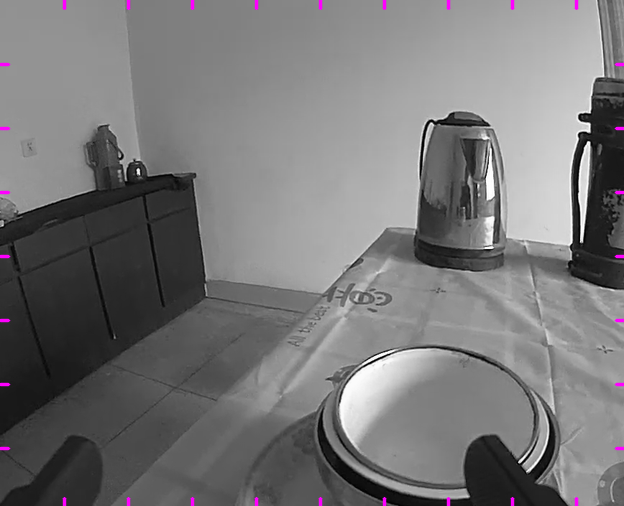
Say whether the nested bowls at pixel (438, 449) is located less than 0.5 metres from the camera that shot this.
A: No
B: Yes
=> B: Yes
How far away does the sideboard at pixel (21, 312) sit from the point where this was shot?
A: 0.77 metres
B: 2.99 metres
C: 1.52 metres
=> C: 1.52 metres
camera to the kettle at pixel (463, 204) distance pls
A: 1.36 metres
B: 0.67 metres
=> B: 0.67 metres
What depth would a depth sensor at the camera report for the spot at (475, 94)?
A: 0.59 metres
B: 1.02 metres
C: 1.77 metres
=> C: 1.77 metres
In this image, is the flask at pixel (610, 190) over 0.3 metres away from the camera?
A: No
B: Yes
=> B: Yes
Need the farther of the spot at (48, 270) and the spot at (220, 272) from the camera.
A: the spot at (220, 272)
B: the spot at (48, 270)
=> A: the spot at (220, 272)
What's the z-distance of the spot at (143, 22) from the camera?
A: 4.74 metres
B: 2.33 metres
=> B: 2.33 metres
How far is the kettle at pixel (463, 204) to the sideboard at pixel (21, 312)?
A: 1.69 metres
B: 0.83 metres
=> A: 1.69 metres
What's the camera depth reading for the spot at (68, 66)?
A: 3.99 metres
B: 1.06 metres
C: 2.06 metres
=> C: 2.06 metres
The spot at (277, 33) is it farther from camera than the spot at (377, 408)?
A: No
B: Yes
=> B: Yes
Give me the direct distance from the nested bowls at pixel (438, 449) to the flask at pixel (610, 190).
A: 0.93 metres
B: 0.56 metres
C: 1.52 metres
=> B: 0.56 metres
